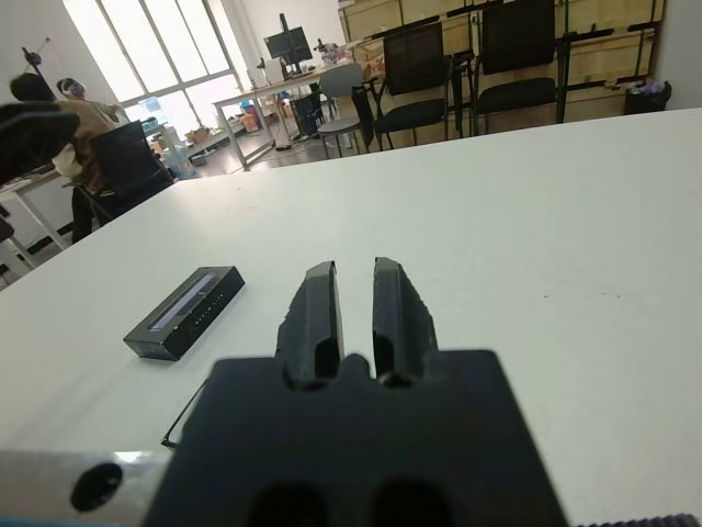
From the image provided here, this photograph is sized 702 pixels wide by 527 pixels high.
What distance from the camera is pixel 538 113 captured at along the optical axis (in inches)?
88.99

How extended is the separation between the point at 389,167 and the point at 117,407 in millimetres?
520

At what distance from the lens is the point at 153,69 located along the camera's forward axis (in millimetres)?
3769

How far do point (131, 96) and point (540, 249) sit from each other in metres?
4.762

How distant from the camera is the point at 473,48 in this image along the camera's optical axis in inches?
94.68

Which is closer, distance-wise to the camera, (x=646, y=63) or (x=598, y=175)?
(x=598, y=175)

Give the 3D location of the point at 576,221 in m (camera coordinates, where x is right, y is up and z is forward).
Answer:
(0.217, 0.061, 0.329)

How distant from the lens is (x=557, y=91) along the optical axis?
2.123 m

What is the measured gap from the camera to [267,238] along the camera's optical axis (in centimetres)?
48.1

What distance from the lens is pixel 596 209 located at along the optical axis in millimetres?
338

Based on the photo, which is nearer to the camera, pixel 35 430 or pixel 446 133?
pixel 35 430

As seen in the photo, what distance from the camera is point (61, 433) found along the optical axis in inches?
10.51

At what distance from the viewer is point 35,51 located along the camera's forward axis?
2.790m

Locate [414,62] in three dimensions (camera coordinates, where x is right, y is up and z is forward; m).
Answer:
(0.381, 1.620, 2.397)

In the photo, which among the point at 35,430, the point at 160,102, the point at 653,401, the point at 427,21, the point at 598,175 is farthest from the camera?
the point at 160,102

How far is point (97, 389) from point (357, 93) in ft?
8.032

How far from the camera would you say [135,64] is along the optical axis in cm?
356.6

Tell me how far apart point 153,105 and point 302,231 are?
177.10 inches

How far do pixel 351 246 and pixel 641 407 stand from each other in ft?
0.994

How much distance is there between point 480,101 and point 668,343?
2.410 meters

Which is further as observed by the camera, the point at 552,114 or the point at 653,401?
the point at 552,114

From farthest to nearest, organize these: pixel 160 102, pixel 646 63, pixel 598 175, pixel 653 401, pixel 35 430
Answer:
pixel 160 102 > pixel 646 63 > pixel 598 175 > pixel 35 430 > pixel 653 401

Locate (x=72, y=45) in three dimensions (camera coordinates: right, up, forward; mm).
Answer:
(-2844, 2318, 3052)
